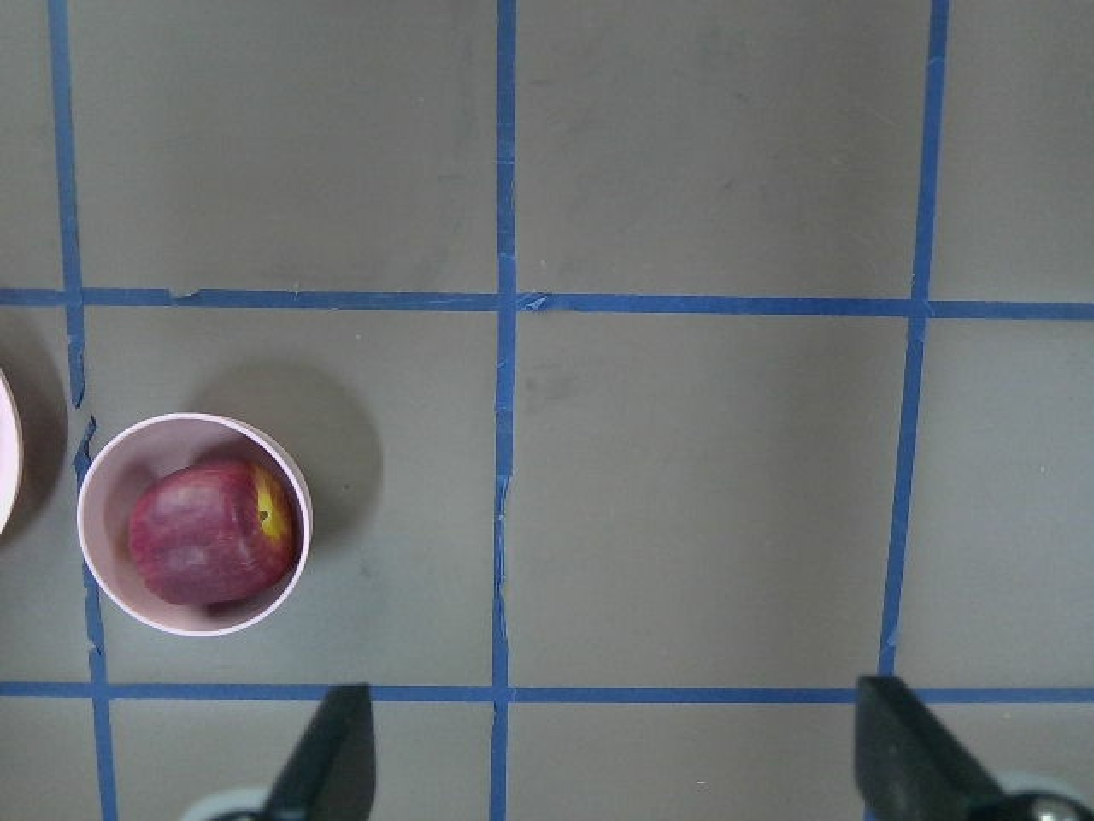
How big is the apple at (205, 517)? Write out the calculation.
Actual size ~ 7.4 cm
Edges: (185, 469), (242, 603)
Apparent size = sqrt((242 - 185)**2 + (603 - 469)**2) = 146 px
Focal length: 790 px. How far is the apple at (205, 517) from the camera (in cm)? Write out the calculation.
Depth = focal length * actual size / apparent size = 790 * 7.4 / 146 = 40.0 cm
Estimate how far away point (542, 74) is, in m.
0.427
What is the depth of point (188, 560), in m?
0.391
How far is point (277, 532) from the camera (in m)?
0.409
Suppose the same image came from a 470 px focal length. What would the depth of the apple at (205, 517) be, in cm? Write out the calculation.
Depth = focal length * actual size / apparent size = 470 * 7.4 / 146 = 23.8 cm
